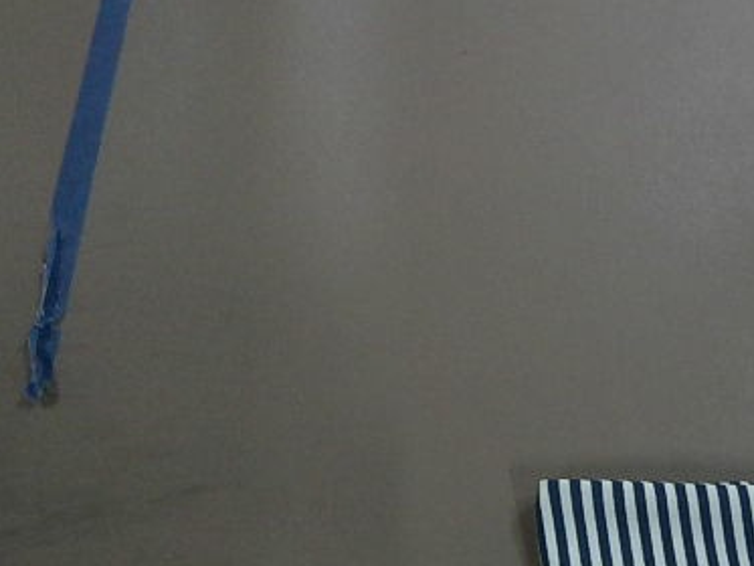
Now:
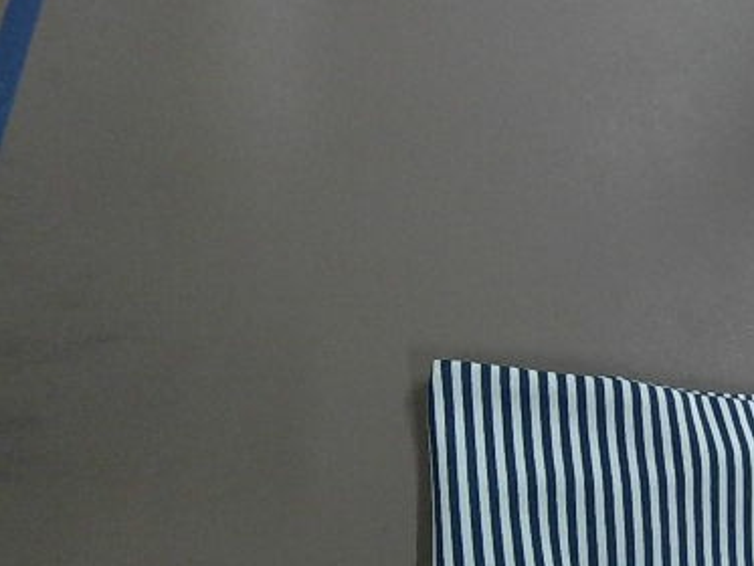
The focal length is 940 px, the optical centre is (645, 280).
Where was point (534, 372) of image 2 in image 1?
[650, 485]
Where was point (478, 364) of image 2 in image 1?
[587, 481]
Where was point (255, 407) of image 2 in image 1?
[353, 553]
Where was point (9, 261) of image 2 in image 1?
[84, 418]
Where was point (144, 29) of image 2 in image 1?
[207, 150]
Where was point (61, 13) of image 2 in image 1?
[121, 143]
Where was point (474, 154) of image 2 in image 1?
[560, 246]
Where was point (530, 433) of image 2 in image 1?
[652, 554]
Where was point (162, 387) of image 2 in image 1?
[253, 541]
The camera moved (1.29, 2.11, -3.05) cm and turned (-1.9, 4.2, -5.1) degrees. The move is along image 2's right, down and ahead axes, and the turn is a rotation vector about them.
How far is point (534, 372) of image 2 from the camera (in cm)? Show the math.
Match in image 1: (650, 485)
Lens distortion: small
Without the rotation = (650, 485) rotated by (1.9, -4.2, 5.1) degrees = (564, 450)
Shift in y = 450 - 372 = 78 px
Pixels from centre = 450 - 280 = 170 px
Depth = (focal length × move down - pixels from centre × move ahead) / shift = (940 × 2.11 - 170 × (-3.05)) / 78 = (1983.4 - (-518.5)) / 78 = 2501.9 / 78 = 32.1 cm
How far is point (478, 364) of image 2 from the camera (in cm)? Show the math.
Match in image 1: (587, 481)
Lens distortion: small
Without the rotation = (587, 481) rotated by (1.9, -4.2, 5.1) degrees = (502, 441)
Shift in y = 441 - 364 = 77 px
Pixels from centre = 441 - 280 = 161 px
Depth = (focal length × move down - pixels from centre × move ahead) / shift = (940 × 2.11 - 161 × (-3.05)) / 77 = (1983.4 - (-491.05)) / 77 = 2474.45 / 77 = 32.1 cm
